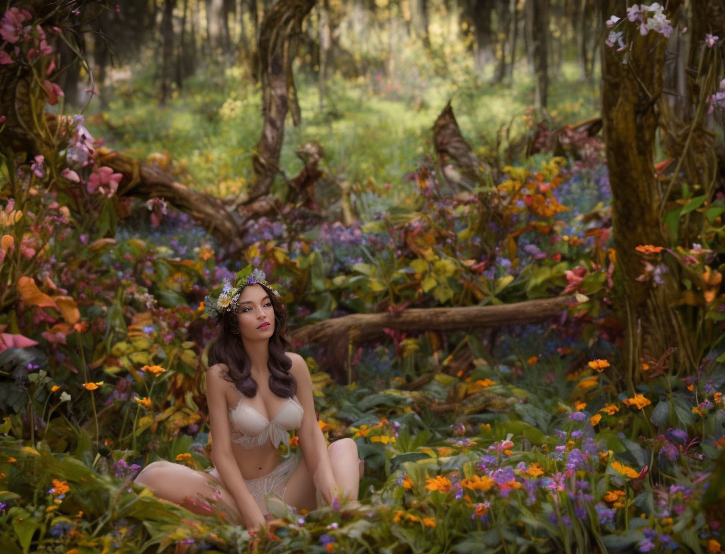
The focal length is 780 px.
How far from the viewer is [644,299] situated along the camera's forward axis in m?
3.79

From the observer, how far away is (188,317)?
14.3 ft

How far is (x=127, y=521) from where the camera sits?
2.47 meters

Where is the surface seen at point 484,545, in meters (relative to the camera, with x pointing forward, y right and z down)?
(2.33, 0.37, 0.80)

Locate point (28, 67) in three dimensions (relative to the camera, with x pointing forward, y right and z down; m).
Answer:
(3.71, -1.59, -1.00)

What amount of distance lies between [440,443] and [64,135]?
2403 mm

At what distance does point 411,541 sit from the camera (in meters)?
2.36

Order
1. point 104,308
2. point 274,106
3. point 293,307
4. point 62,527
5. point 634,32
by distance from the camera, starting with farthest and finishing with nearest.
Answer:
point 274,106 → point 293,307 → point 104,308 → point 634,32 → point 62,527

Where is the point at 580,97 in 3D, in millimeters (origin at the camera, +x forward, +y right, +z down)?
(12141, 3406, -2803)

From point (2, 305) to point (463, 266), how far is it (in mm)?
2542

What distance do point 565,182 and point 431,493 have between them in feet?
13.4

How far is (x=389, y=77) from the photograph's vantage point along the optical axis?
1405 centimetres

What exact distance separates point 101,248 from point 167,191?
1152 mm

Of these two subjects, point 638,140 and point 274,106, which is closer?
point 638,140

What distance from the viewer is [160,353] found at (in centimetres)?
395

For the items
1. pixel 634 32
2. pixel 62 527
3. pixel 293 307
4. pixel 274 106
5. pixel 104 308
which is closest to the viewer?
pixel 62 527

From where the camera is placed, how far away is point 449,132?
6.42 metres

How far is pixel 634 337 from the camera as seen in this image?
377 centimetres

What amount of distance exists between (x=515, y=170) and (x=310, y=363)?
1.89 m

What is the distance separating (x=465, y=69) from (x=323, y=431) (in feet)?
33.9

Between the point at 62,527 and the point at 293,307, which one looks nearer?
the point at 62,527

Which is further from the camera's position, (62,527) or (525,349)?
(525,349)

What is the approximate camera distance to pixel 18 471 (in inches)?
105
